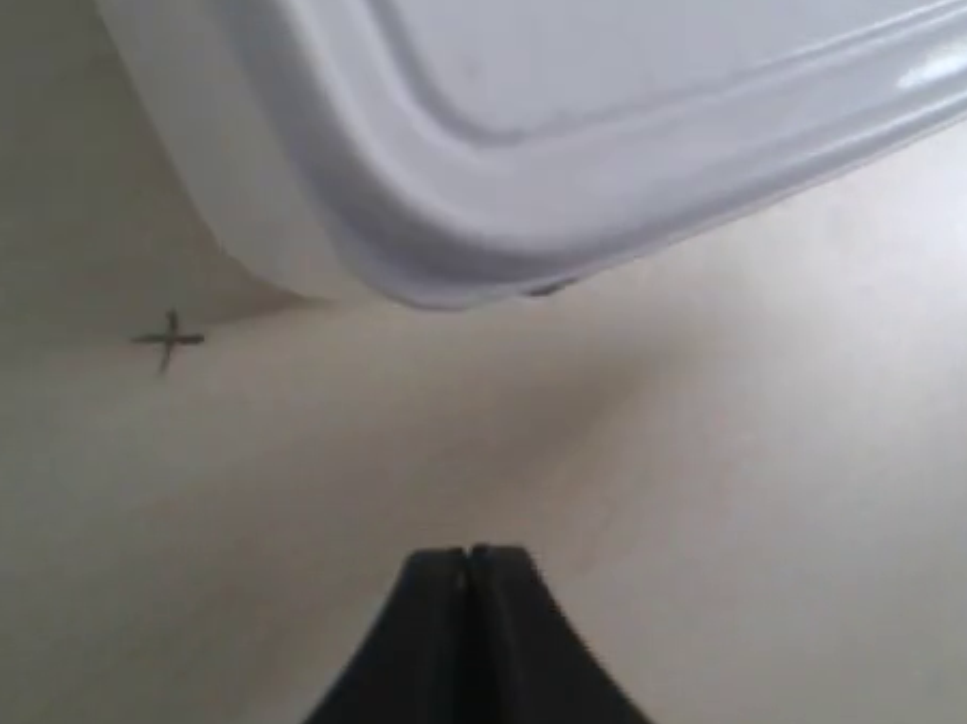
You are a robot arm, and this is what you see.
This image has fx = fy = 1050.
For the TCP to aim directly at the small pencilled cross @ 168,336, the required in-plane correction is 4.6 cm to the left and 1.6 cm up.
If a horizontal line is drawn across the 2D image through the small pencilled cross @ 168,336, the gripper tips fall below it.
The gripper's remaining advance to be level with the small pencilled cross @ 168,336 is 5.3 cm.
